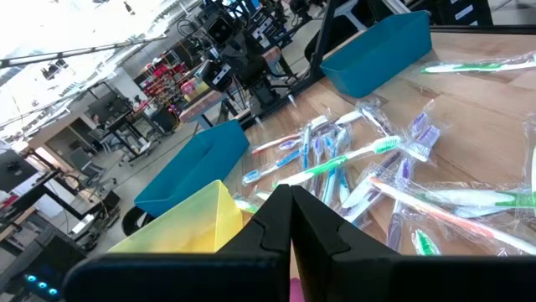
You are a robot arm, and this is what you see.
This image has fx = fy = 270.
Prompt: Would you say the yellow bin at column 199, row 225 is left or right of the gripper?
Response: left

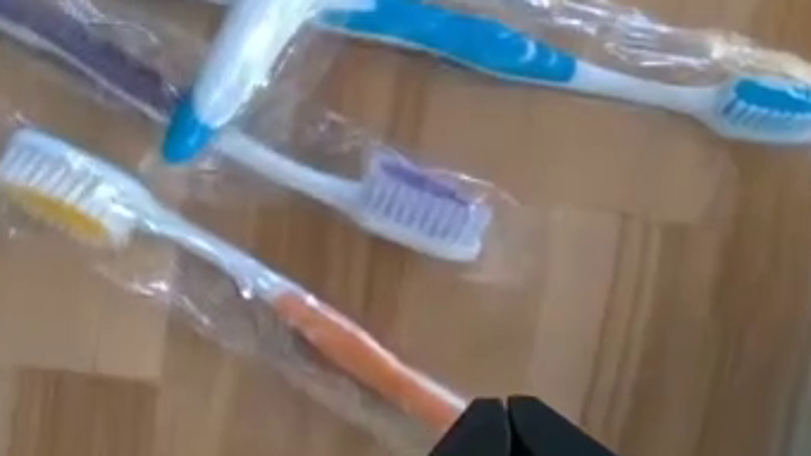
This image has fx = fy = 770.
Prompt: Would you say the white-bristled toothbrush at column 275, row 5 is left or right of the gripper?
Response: left

